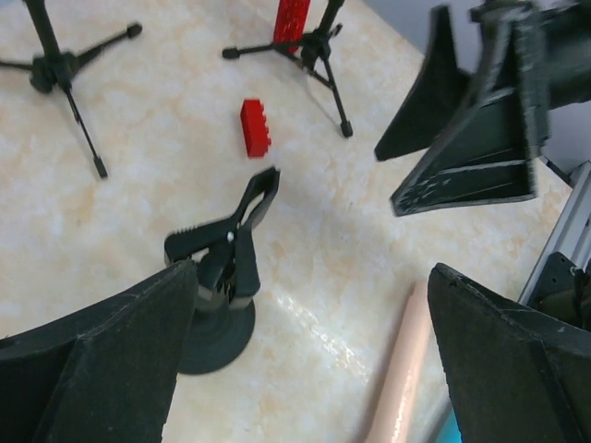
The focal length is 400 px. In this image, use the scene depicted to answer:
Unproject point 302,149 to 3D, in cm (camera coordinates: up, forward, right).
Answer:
(9.2, 51.1, 0.9)

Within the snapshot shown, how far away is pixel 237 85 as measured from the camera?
0.522m

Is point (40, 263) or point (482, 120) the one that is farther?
point (40, 263)

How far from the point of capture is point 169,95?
48.8 cm

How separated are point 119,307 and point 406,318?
1.310ft

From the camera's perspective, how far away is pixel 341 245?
47.6cm

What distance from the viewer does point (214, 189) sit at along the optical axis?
459 millimetres

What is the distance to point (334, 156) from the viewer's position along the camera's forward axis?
0.522 m

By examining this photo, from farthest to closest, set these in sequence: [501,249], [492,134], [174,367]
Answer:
[501,249] > [492,134] > [174,367]

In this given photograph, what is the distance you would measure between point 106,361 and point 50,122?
437mm

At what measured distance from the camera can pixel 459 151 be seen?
0.733 ft

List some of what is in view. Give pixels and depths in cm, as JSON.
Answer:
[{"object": "round-base stand", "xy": [219, 268], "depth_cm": 19.8}, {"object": "small red block", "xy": [255, 125], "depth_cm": 46.9}]

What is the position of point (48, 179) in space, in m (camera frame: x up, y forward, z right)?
(0.043, 0.413, -0.252)

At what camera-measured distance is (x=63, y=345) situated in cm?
7.4

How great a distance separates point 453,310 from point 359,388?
1.097 ft

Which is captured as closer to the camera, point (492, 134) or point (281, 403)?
point (492, 134)

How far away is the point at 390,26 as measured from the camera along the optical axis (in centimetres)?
65.1

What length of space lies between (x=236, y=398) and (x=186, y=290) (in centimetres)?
28.7
